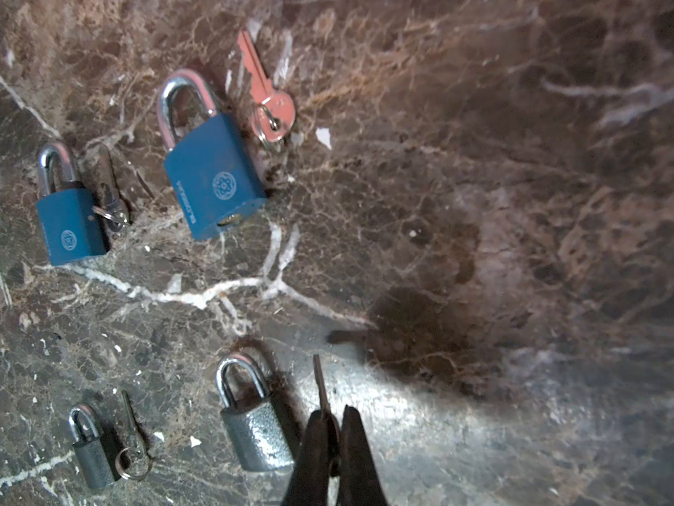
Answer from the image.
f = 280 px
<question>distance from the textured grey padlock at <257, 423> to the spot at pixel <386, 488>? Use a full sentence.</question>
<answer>The straight-line distance between the textured grey padlock at <257, 423> and the spot at pixel <386, 488> is 0.061 metres.</answer>
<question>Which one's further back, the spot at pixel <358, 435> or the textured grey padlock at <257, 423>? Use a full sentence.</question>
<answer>Of the spot at pixel <358, 435> and the textured grey padlock at <257, 423>, the camera is farther from the textured grey padlock at <257, 423>.</answer>
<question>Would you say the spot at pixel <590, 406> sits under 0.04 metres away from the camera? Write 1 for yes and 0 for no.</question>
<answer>0</answer>
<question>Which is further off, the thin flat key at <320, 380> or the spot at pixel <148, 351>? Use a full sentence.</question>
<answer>In this photo, of the thin flat key at <320, 380> and the spot at pixel <148, 351>, the more distant one is the spot at pixel <148, 351>.</answer>
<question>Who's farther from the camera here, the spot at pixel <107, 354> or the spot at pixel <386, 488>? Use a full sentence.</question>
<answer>As for the spot at pixel <107, 354> and the spot at pixel <386, 488>, the farther away is the spot at pixel <107, 354>.</answer>
